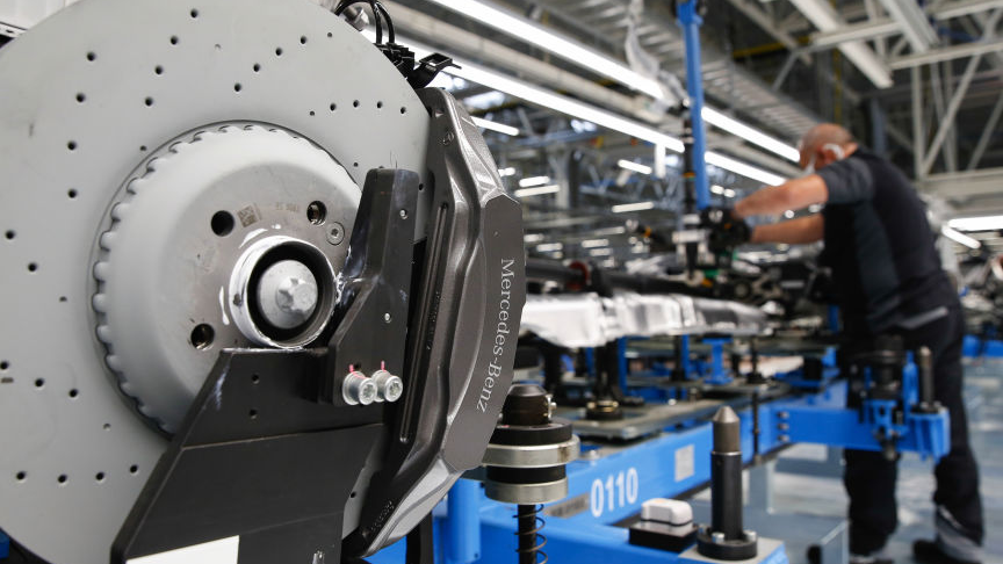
Width-wise, the worker's dark trousers comes in at forty-six centimetres.
The distance between the camera and the bald worker comes out to three hundred twenty-nine centimetres.
Relative to the camera, the worker's dark trousers sits at a depth of three hundred twenty-four centimetres.
